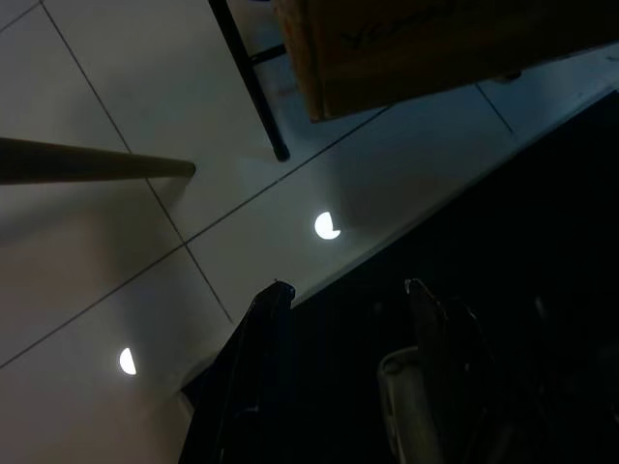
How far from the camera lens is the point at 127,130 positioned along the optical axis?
75.9cm

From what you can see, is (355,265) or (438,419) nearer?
(438,419)

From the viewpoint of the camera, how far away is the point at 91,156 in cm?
44.6

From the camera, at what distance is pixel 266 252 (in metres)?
0.730

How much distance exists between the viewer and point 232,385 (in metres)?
0.074

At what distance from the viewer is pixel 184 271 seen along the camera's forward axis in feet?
2.450

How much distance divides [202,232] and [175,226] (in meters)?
0.055

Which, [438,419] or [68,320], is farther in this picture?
[68,320]

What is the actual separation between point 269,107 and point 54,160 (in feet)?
1.296

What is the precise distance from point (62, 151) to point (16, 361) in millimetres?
615

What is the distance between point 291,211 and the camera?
72.5cm

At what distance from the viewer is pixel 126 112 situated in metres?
0.759

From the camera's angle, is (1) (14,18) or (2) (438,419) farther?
(1) (14,18)

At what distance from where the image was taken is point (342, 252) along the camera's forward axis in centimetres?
70.8

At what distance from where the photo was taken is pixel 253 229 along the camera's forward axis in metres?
0.734

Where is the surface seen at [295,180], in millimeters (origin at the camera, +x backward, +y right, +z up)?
(-724, -32, 101)

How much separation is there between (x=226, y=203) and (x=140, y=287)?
0.769 ft

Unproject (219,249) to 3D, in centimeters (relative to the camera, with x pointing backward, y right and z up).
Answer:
(-74.4, -17.8, -2.8)

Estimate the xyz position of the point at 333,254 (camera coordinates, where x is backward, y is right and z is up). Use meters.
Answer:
(-0.711, 0.036, -0.035)

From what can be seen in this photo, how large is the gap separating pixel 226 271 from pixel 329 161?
27.9 cm

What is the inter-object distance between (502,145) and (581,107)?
150 mm
